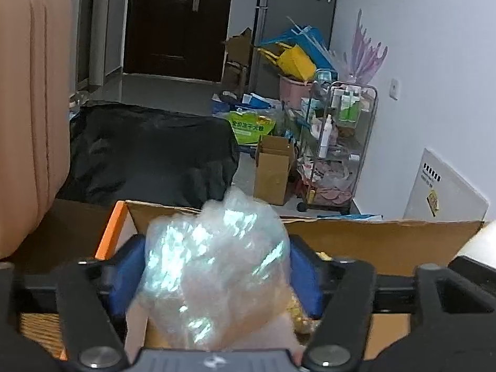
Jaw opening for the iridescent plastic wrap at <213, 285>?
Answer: Maybe 5.5 cm.
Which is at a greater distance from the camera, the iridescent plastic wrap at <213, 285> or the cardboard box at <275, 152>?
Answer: The more distant is the cardboard box.
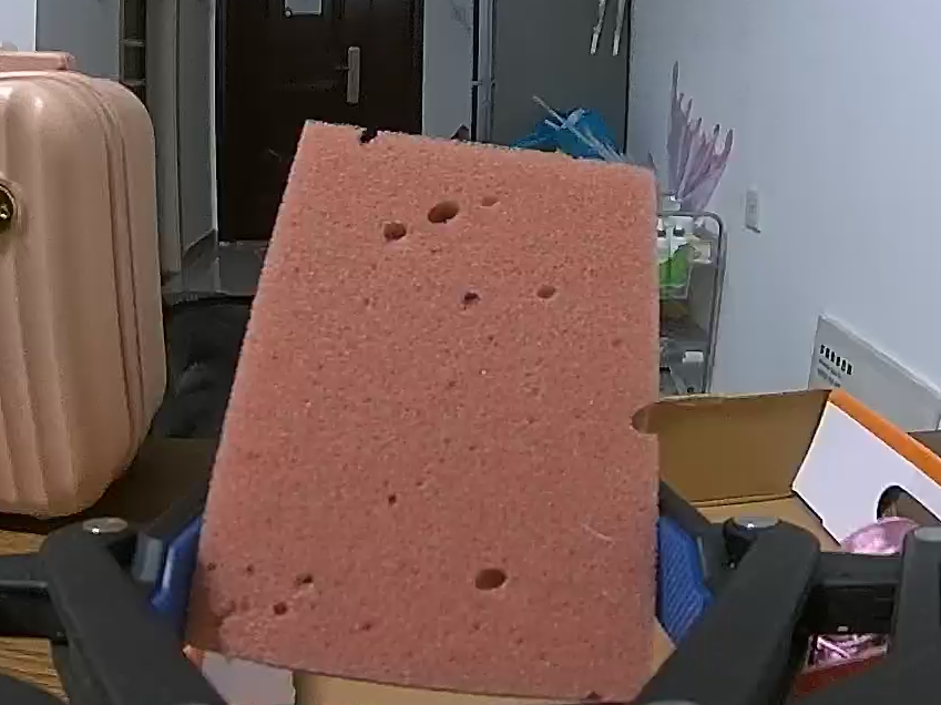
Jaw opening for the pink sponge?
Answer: Maybe 6.6 cm.
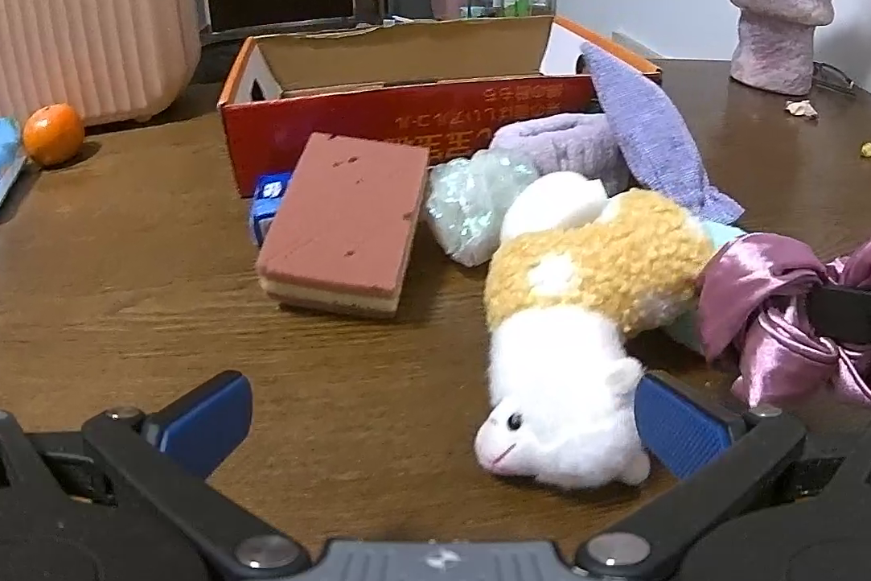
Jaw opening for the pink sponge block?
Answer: Maybe 7.1 cm.
